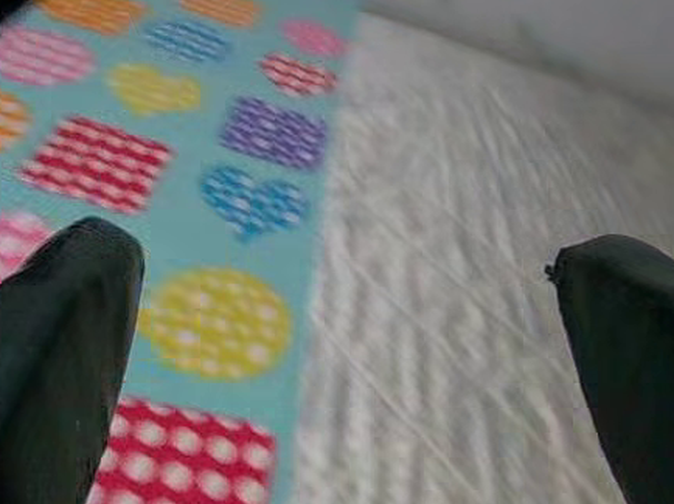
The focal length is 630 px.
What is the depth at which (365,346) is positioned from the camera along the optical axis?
61.8 centimetres

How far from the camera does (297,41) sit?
1056 millimetres

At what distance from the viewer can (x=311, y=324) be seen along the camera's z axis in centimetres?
61.7

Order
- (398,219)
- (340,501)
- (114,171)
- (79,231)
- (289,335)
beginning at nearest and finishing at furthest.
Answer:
(79,231), (340,501), (289,335), (114,171), (398,219)

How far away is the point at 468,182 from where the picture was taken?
0.904 m

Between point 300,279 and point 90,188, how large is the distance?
24.6cm

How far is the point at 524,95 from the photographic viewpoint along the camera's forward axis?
1197 millimetres

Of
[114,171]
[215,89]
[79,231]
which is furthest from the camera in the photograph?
[215,89]

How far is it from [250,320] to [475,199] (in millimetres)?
414

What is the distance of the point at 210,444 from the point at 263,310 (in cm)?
15.3

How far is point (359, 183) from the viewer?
819mm

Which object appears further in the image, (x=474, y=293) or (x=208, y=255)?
(x=474, y=293)

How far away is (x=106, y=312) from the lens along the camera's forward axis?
83 mm

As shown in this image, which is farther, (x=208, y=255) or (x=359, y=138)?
(x=359, y=138)

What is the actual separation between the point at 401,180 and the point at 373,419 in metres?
0.388

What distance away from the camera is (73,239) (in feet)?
0.279

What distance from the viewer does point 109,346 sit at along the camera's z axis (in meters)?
0.086

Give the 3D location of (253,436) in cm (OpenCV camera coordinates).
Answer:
(-6.7, 14.8, 50.8)

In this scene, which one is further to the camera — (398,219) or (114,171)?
(398,219)

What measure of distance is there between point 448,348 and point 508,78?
0.766 metres

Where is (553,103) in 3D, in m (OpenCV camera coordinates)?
(0.415, -0.286, 1.216)

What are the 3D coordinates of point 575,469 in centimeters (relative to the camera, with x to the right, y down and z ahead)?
(21.6, 19.7, 59.0)

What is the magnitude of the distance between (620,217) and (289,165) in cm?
51.1
